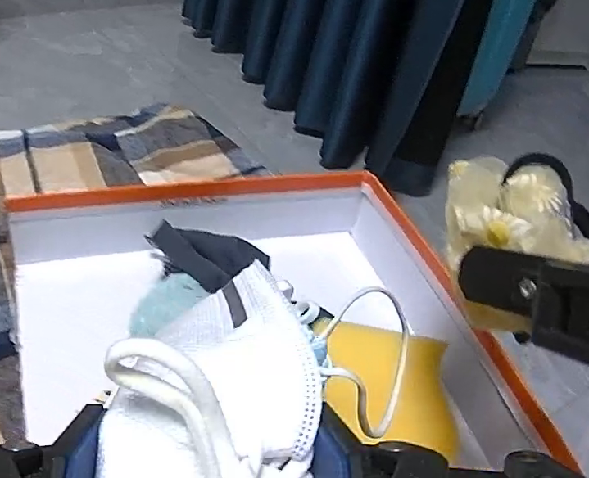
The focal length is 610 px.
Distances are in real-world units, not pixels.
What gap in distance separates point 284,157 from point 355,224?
0.842m

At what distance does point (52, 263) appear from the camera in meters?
0.338

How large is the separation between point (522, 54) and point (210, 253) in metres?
1.990

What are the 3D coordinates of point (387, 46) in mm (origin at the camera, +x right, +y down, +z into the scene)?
(176, -351, 1073)

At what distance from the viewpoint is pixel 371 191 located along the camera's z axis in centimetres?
39.1

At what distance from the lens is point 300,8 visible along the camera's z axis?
120.5 centimetres

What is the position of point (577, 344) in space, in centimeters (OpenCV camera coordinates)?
(5.8, 2.0, 11.4)

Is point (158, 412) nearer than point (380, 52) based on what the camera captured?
Yes

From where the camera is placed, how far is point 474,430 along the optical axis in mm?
295

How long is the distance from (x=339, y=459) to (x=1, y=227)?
12.15 inches

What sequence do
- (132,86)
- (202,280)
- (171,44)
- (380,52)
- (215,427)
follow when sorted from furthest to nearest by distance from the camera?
1. (171,44)
2. (132,86)
3. (380,52)
4. (202,280)
5. (215,427)

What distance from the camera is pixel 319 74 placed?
1.205 metres

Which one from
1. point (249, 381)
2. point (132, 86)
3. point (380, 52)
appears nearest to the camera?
point (249, 381)

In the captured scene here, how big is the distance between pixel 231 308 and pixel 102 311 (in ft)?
0.615

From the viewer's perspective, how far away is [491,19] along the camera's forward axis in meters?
1.204

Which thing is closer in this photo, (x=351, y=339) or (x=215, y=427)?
(x=215, y=427)

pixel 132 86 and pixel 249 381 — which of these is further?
pixel 132 86

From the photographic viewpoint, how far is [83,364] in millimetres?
291

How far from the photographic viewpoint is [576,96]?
2094 mm

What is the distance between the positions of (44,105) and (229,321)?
3.908 ft

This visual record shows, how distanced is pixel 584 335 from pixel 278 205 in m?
0.276

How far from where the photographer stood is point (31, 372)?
279mm

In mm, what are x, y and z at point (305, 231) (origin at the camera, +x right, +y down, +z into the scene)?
(7, -5, 396)
